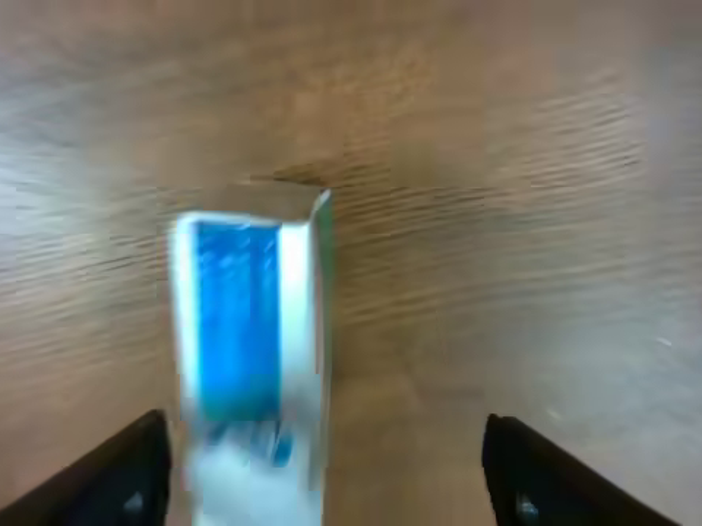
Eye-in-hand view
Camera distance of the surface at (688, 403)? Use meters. Approximately 0.149 m.
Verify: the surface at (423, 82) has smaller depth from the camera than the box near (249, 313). No
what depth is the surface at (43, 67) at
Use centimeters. The depth is 11.5 cm.
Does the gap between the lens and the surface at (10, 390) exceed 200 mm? No
